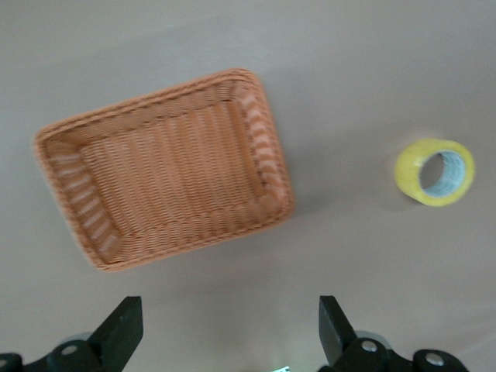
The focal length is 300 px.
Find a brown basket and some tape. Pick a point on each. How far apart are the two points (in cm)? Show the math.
Brown basket: pixel (173, 170), depth: about 50.0 cm
Tape: pixel (455, 181), depth: about 50.5 cm
Gap in the image plane: about 47.6 cm
Depth gap = 50.5 - 50.0 = 0.5 cm
Total distance = sqrt(gap in the image plane^2 + depth gap^2) = sqrt(47.6^2 + 0.5^2) = 47.6 cm
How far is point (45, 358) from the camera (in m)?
0.104
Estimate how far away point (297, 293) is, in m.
0.572
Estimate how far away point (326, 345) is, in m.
0.135
